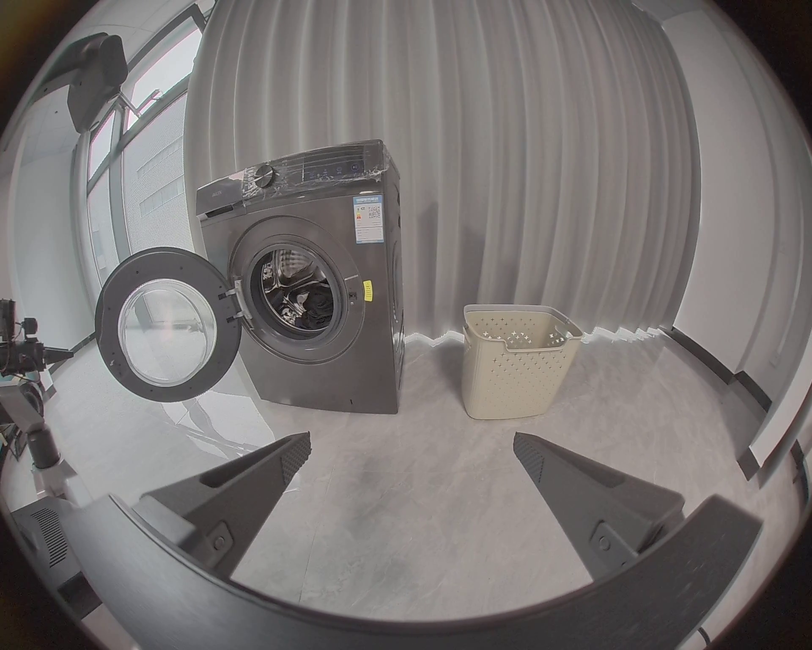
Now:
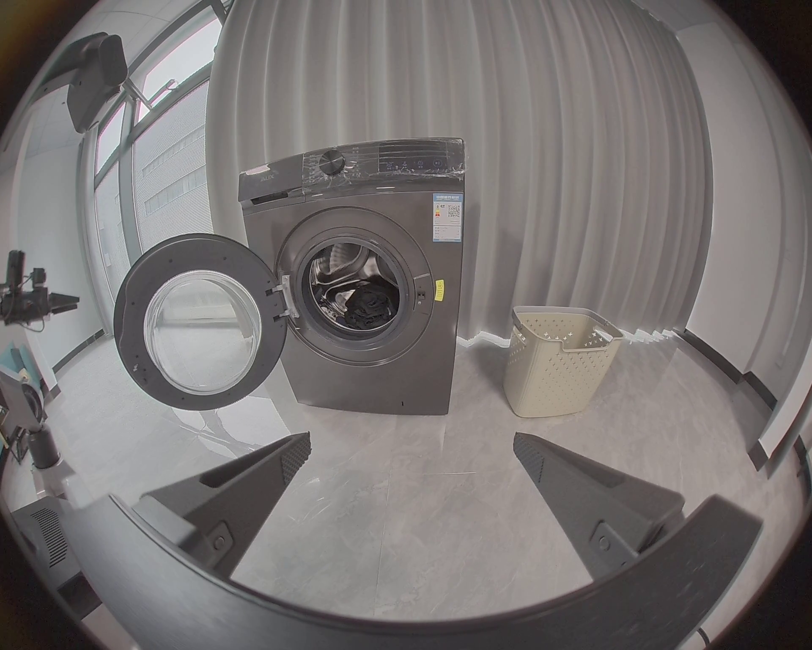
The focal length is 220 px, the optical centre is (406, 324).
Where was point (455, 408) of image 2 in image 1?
[407, 407]
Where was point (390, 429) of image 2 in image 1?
[341, 426]
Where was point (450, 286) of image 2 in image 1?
[377, 286]
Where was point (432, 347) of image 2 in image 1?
[369, 346]
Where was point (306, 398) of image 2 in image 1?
[268, 395]
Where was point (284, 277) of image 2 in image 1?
[237, 282]
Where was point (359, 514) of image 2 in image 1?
[300, 504]
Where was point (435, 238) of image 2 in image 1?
[358, 240]
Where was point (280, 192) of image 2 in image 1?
[227, 206]
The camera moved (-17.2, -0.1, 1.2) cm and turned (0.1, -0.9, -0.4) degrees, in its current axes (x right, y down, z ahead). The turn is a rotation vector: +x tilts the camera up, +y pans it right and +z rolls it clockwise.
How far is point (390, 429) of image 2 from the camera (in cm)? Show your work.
Match in image 1: (341, 426)
Lens distortion: too large to triangulate
Depth ~ 73.0 cm
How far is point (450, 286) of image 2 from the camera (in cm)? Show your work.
Match in image 1: (377, 286)
Lens distortion: small
With the camera's turn undone = (377, 286) rotated by (-0.1, 0.9, 0.4) degrees = (381, 286)
Parallax in x = 381 - 450 = -69 px
Pixels from centre = 381 - 406 = -25 px
Depth = (focal length * move right - pixels from centre * move ahead) / parallax = (220 * (-17.2) - (-25) * 1.2) / (-69) = (-3784 - (-30)) / (-69) = -3754 / (-69) = 54.4 cm
